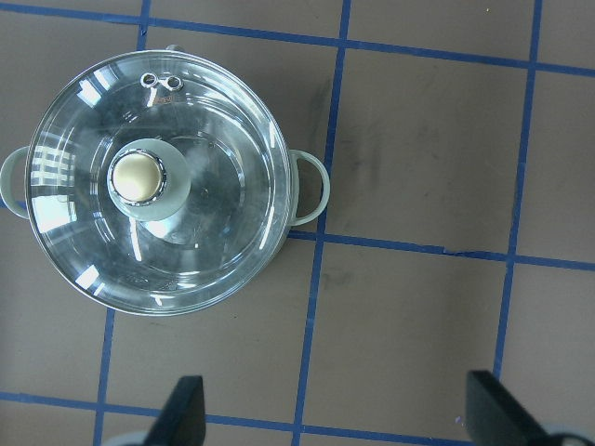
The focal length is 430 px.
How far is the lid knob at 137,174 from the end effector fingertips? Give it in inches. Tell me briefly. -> The gap from the gripper tips to the lid knob at 137,174 is around 9.3 inches.
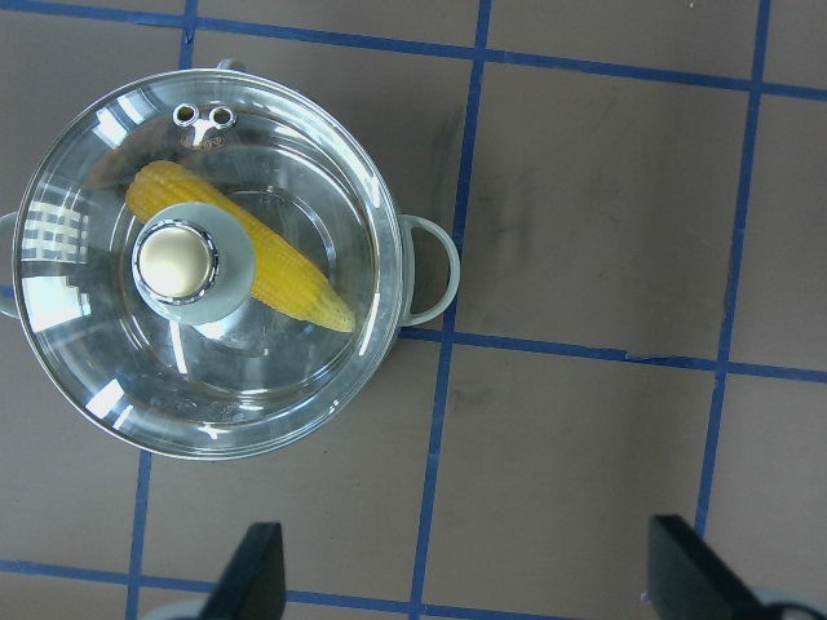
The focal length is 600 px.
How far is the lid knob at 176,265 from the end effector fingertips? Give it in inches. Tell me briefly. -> The gap from the gripper tips to the lid knob at 176,265 is around 8.4 inches.
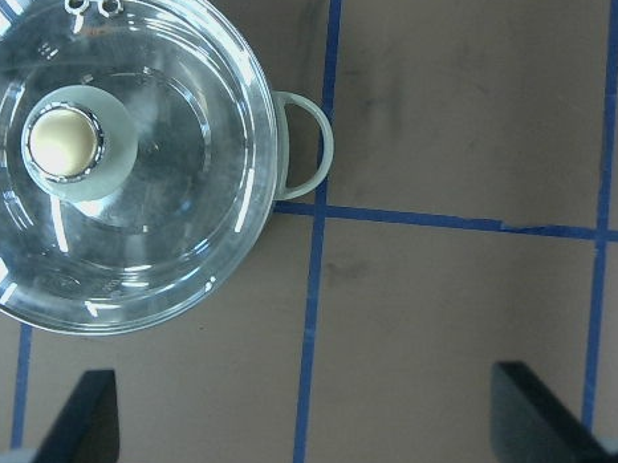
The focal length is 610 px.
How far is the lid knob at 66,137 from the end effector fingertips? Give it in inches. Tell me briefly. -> The gap from the gripper tips to the lid knob at 66,137 is around 8.6 inches.
